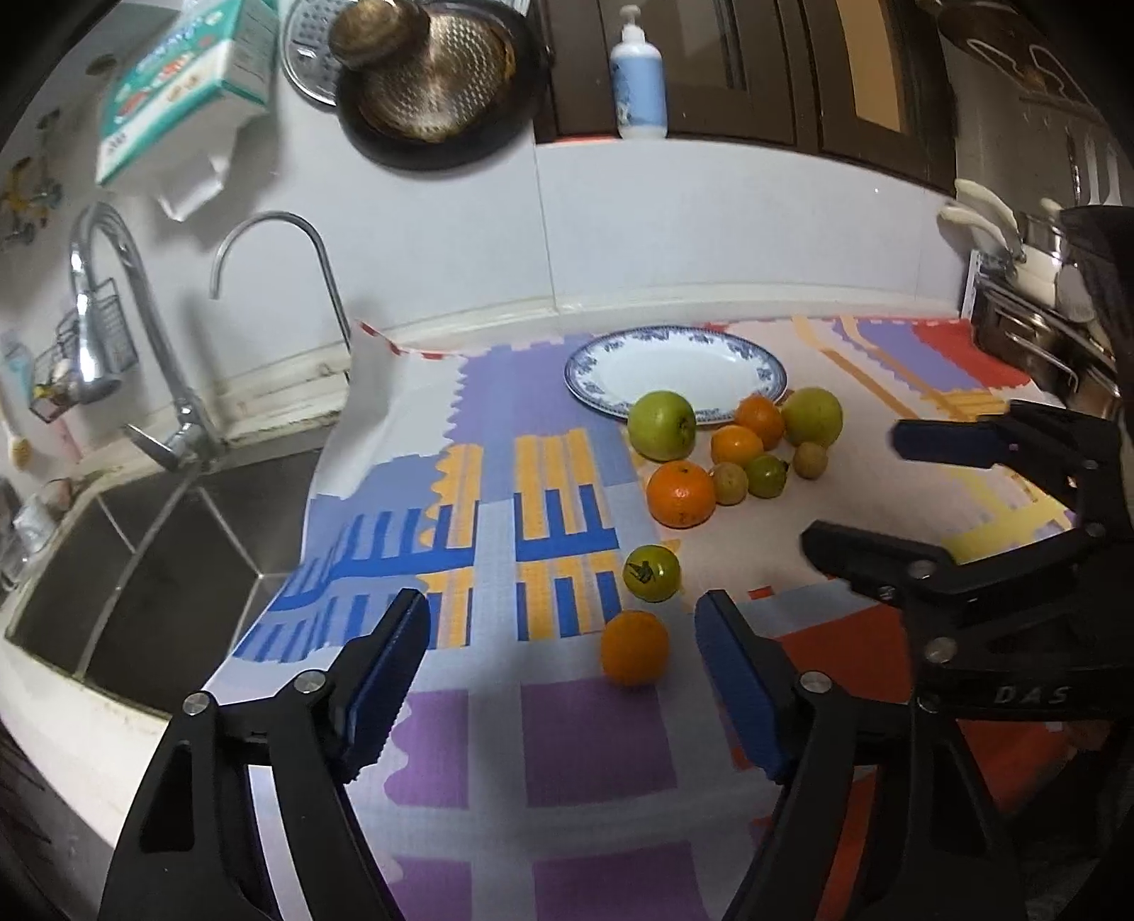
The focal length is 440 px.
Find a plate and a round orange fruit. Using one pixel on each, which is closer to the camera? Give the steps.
Plate: pixel (714, 369), depth ≈ 41.6 cm
Round orange fruit: pixel (679, 490), depth ≈ 24.3 cm
Comparison: 24.3 < 41.6
Answer: round orange fruit
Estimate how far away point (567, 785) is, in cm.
14.9
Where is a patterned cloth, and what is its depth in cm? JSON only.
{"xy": [525, 788], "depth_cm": 14.9}
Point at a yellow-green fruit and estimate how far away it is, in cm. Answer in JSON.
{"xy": [813, 411], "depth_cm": 27.8}
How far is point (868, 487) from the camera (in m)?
0.260
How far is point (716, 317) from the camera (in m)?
0.495
